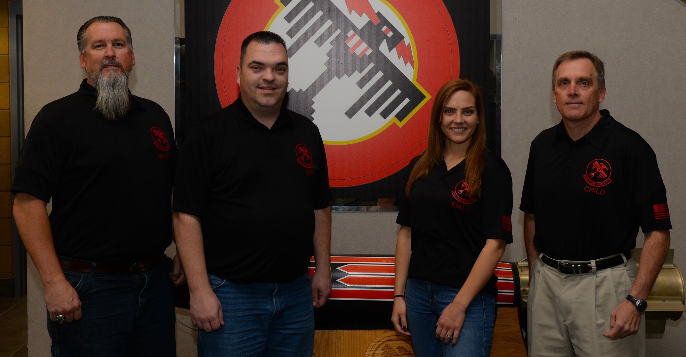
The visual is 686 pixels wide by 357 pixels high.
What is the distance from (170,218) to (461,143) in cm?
101

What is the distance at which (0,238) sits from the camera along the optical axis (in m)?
4.24

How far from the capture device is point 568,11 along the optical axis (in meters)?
2.45

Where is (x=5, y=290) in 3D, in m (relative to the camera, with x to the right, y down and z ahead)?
(-2.93, 0.98, 4.24)

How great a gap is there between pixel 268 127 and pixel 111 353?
85 cm

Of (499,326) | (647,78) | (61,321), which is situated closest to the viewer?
(61,321)

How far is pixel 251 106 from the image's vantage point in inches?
60.6

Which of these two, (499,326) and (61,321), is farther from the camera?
(499,326)

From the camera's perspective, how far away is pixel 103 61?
1.62 meters

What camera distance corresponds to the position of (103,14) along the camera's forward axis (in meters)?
2.51

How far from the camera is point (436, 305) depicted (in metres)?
1.50

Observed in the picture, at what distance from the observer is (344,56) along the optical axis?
2461mm

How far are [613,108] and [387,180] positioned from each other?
1204mm

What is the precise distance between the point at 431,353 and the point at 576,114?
35.6 inches

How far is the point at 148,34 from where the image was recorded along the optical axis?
8.15ft

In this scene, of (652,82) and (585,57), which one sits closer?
(585,57)

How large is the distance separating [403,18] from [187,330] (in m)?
1.98

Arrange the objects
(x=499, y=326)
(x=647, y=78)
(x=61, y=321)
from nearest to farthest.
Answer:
(x=61, y=321) < (x=499, y=326) < (x=647, y=78)

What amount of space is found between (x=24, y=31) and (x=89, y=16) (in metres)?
0.33

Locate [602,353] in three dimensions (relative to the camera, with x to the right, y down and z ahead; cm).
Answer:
(82, 56, 155)

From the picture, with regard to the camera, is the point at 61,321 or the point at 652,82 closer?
the point at 61,321

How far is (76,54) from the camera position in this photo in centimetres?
249

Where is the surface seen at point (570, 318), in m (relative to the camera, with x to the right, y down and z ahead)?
(0.74, 0.46, 1.59)
